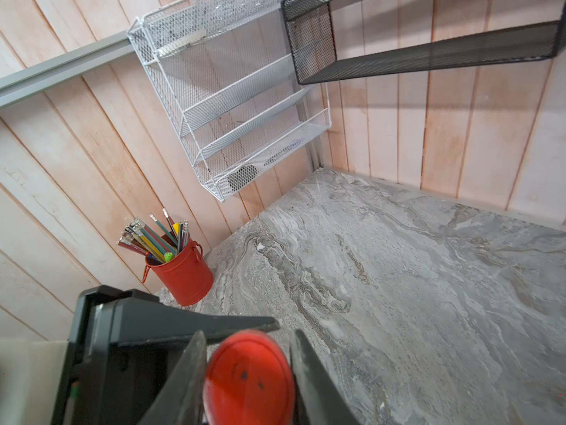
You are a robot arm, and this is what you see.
Operator: Distance of the rail at <16, 88> from the lens (millimetres)?
Robot: 318
Operator: how far between the rail at <16, 88> and the table at <438, 294>
Use millimetres.
Robot: 709
Operator: Of the paint jar lid at <248, 375> and the point at <422, 256>, which is a longer way from the camera?
Robot: point at <422, 256>
Operator: Which one is more distant from the lens: the point at <250, 370> or the table at <438, 294>?
Robot: table at <438, 294>
Operator: Is the point at <235, 347> nearer to the point the photo was taken from than the red bucket at <183, 276>? (Y/N)
Robot: Y
Operator: Depth-wise, which is further back, the point at <326, 376> or the point at <20, 266>?
Robot: point at <20, 266>
Operator: What's the depth of the point at <167, 141> in this frame (millimetres)?
Robot: 504
